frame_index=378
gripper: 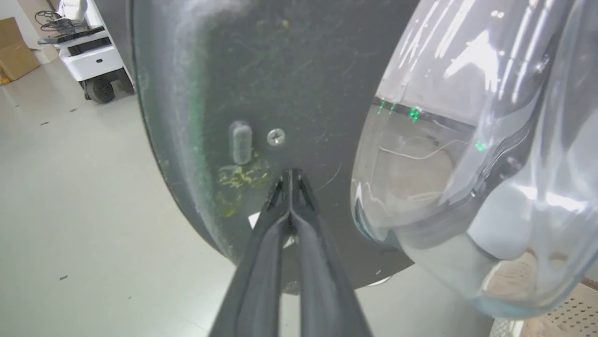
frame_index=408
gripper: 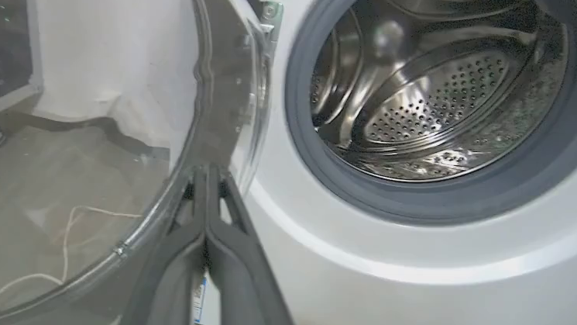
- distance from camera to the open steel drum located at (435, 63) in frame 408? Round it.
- 78 cm
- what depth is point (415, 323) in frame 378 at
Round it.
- 47 cm
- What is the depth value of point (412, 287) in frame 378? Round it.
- 52 cm
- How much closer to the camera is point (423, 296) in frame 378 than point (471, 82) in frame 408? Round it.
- 28 cm
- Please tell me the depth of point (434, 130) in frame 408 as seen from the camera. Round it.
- 83 cm
